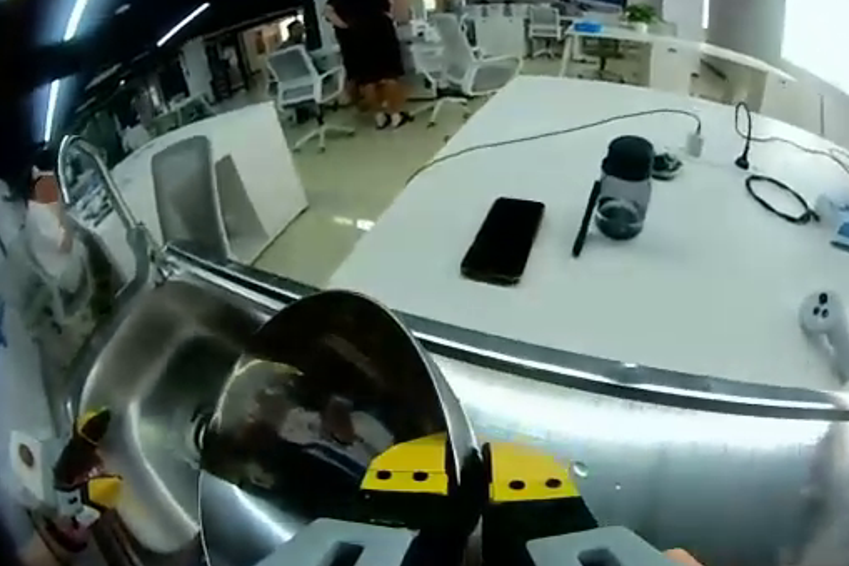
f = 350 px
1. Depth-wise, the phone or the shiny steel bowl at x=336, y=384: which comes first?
The shiny steel bowl.
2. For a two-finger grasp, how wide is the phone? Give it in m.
0.073 meters.
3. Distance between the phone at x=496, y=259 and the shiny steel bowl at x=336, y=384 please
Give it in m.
0.285 meters.
